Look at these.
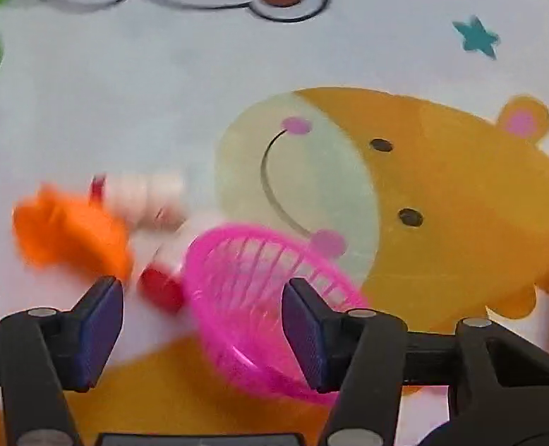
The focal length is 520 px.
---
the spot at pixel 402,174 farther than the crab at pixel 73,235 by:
0.091 m
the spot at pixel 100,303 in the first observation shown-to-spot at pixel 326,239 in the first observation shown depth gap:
0.143 m
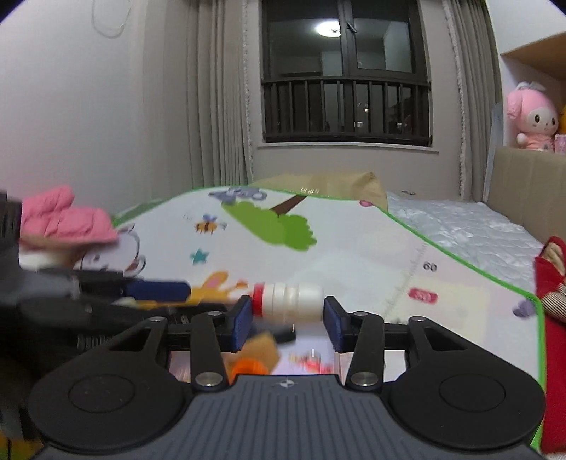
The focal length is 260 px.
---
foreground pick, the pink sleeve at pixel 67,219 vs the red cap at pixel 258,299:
the red cap
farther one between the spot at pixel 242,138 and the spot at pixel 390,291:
the spot at pixel 242,138
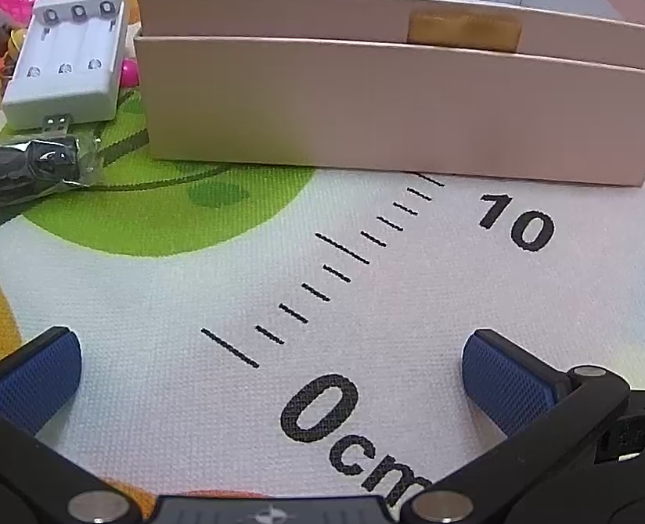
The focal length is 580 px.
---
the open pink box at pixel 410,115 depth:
0.193 m
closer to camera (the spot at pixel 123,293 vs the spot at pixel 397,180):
the spot at pixel 123,293
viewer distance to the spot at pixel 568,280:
0.174 m
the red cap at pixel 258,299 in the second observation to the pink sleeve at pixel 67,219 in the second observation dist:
0.736 m
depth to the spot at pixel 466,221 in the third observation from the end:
0.282 m
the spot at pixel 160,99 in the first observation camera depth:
0.310 m
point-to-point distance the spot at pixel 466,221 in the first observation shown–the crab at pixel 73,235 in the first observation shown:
0.204 m
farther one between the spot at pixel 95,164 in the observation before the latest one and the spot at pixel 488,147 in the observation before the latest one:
the spot at pixel 488,147 in the observation before the latest one
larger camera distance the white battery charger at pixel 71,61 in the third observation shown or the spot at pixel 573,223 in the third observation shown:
the white battery charger at pixel 71,61 in the third observation shown
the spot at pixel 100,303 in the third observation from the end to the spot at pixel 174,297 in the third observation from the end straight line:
0.092 m
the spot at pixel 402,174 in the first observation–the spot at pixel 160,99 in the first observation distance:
0.152 m
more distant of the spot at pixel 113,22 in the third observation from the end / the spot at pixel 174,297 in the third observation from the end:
the spot at pixel 113,22 in the third observation from the end
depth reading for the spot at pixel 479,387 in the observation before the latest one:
0.042 m
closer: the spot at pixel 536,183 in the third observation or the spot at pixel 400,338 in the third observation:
the spot at pixel 400,338 in the third observation
